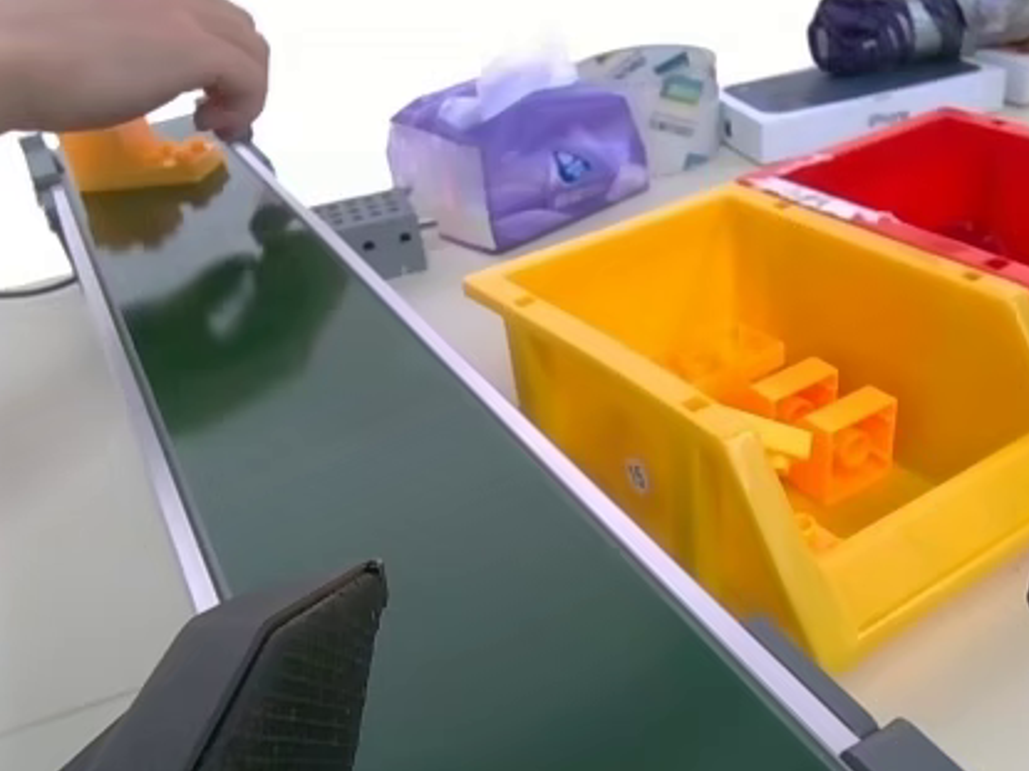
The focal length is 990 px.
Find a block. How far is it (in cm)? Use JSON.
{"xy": [135, 157], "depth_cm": 47.5}
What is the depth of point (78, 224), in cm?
44.3
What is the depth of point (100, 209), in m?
0.458
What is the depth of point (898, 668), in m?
0.268
